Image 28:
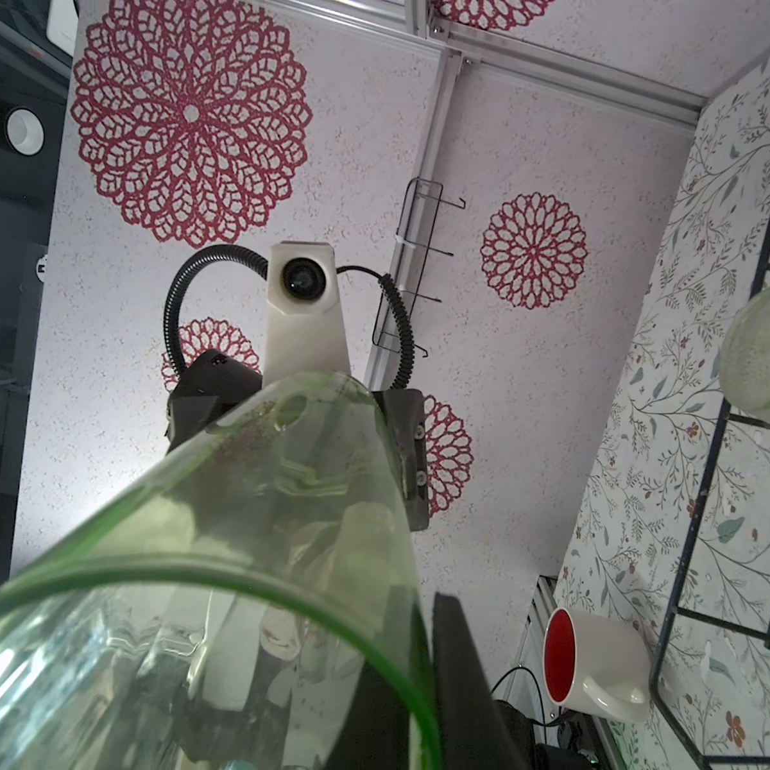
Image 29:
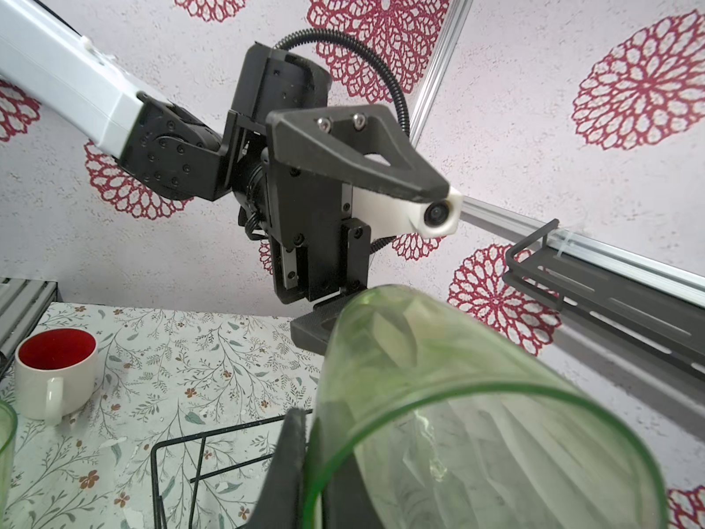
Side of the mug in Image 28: right.
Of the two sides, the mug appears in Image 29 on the left.
